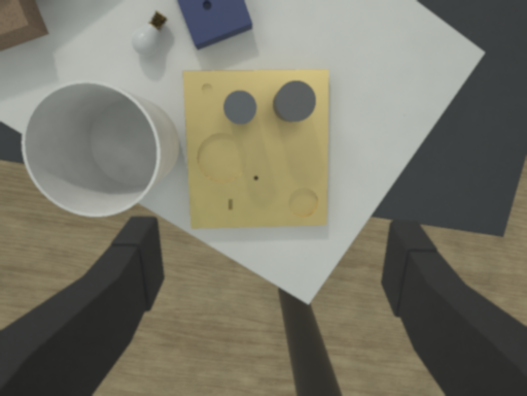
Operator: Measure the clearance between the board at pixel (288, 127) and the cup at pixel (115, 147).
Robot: around 0.9 cm
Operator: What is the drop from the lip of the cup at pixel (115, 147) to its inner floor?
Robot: around 10.9 cm
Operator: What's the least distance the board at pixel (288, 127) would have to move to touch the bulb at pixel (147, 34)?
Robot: around 3.1 cm
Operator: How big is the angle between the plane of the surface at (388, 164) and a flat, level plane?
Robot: around 0°
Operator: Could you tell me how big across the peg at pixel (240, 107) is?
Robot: around 2.7 cm
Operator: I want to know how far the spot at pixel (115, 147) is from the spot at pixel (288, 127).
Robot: around 17.5 cm
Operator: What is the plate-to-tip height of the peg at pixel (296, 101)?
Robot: around 5.0 cm
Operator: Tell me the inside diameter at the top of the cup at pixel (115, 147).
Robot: around 9.6 cm
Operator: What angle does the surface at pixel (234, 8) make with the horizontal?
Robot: around 0°
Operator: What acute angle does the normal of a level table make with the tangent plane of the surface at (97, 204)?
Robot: around 2°
